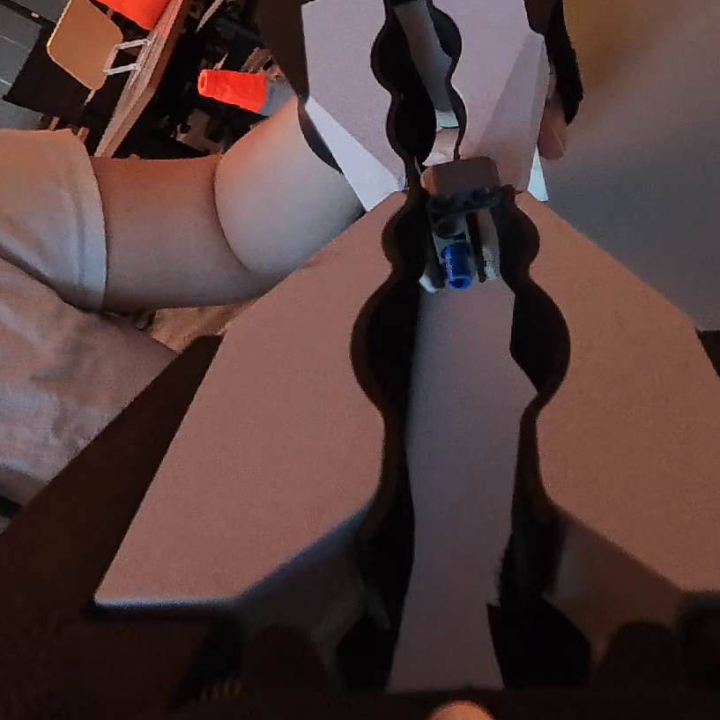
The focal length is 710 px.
farther from lens, the small grey plastic beam at (458,233) or pixel (604,274) = the small grey plastic beam at (458,233)
camera depth of pixel (422,650) = 287 millimeters
more remote of pixel (694,122) and pixel (168,579) = pixel (694,122)
